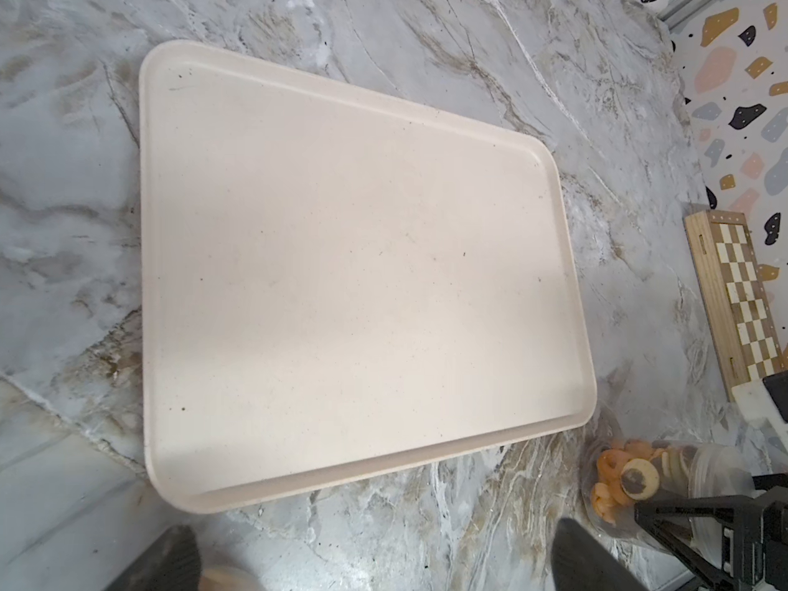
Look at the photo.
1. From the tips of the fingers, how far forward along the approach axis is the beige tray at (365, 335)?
19.7 centimetres
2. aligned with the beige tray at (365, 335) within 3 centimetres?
no
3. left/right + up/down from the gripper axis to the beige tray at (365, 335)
0.8 centimetres to the left, 6.6 centimetres down
